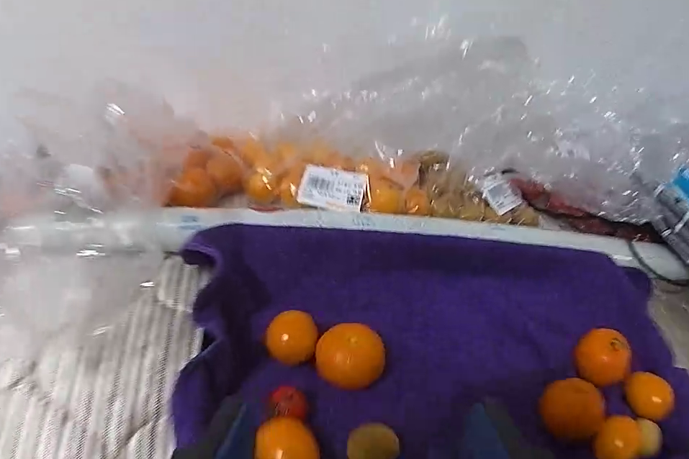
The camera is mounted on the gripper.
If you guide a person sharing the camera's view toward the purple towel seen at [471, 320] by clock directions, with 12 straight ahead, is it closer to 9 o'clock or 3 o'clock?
3 o'clock
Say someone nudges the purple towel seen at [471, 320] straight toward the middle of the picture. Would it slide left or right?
Left
